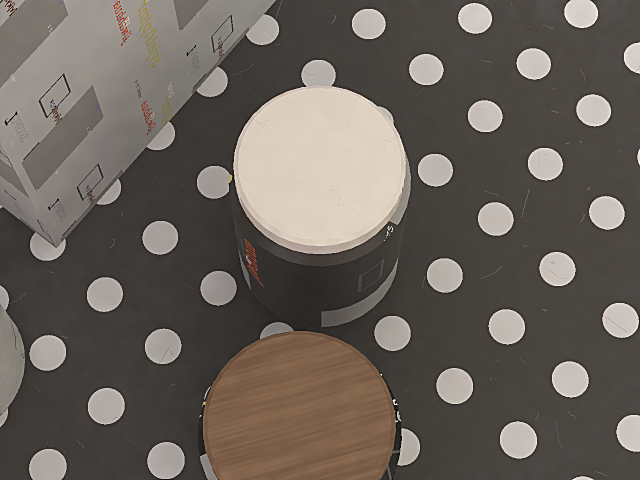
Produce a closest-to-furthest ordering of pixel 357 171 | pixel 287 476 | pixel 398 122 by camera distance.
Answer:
1. pixel 287 476
2. pixel 357 171
3. pixel 398 122

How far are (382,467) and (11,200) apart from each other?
0.244 metres

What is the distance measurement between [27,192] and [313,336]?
0.520 ft

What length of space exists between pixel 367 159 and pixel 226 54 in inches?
7.02

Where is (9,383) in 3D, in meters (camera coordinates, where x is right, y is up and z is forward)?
(-0.148, -0.068, 0.705)

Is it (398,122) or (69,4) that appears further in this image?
(398,122)

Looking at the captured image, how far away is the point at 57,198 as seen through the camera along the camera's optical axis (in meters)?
0.710

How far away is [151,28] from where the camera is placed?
0.677 metres

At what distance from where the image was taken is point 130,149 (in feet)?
2.465

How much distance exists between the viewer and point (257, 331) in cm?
73.8

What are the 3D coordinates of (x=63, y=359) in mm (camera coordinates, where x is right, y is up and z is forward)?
(-127, -59, 733)

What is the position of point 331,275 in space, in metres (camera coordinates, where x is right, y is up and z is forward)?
(0.005, -0.016, 0.652)

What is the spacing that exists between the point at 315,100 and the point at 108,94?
10.5 cm

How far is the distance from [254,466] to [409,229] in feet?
0.662

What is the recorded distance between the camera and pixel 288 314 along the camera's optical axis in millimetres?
721

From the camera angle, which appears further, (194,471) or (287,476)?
(194,471)

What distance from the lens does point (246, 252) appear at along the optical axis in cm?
67.8

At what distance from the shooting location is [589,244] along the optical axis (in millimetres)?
752

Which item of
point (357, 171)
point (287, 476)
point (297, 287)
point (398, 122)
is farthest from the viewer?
point (398, 122)

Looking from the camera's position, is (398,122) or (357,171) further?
(398,122)

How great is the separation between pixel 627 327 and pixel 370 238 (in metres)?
0.172

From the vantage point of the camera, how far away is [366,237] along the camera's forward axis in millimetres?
630

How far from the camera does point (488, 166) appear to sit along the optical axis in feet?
2.513
